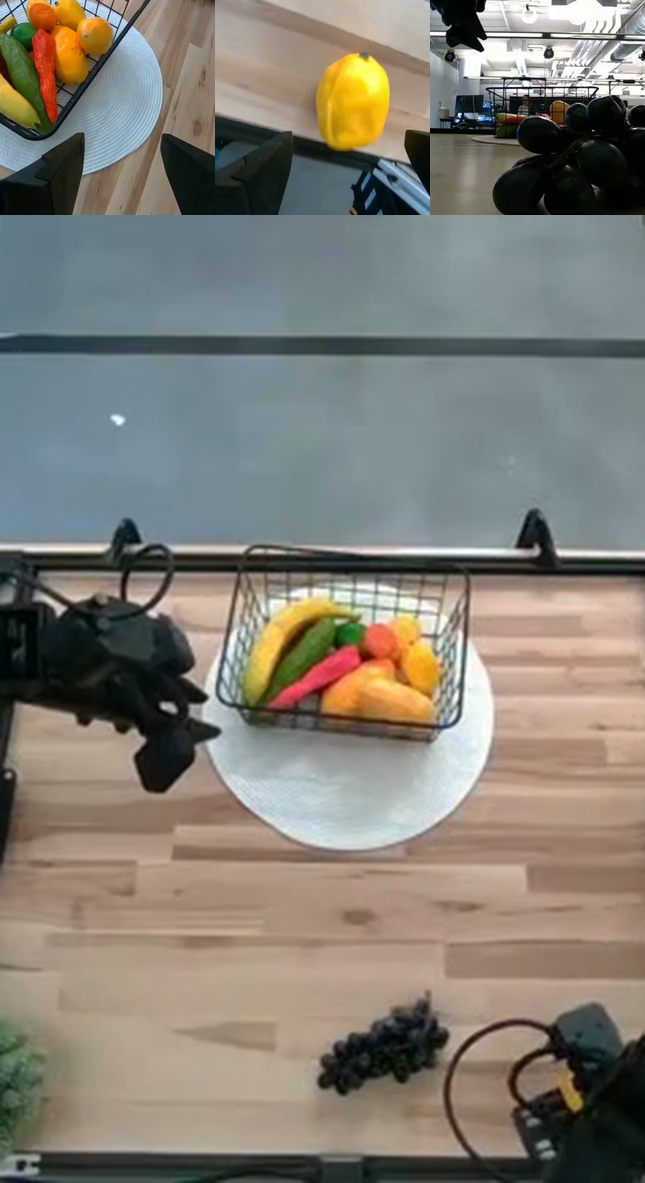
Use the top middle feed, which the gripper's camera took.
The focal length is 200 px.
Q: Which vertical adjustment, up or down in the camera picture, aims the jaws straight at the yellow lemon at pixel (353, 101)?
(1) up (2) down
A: 1
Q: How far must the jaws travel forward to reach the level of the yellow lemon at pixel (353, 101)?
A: 0.4 inches
